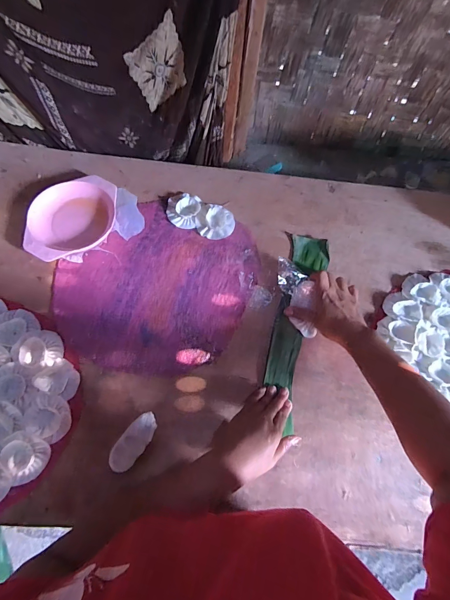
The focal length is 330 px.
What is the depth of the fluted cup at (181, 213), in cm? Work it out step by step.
Edges: (183, 193), (184, 229)
Actual size ≈ 7.1 cm
Size in the image = √((184 - 183)² + (229 - 193)²) = 36 px
Depth = focal length × actual size / size in the image = 330 × 7.1 / 36 = 65.1 cm
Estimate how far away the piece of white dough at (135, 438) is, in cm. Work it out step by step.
Edges: (154, 415), (110, 469)
Actual size ≈ 10.2 cm
Size in the image = √((154 - 110)² + (469 - 415)²) = 70 px
Depth = focal length × actual size / size in the image = 330 × 10.2 / 70 = 48.1 cm
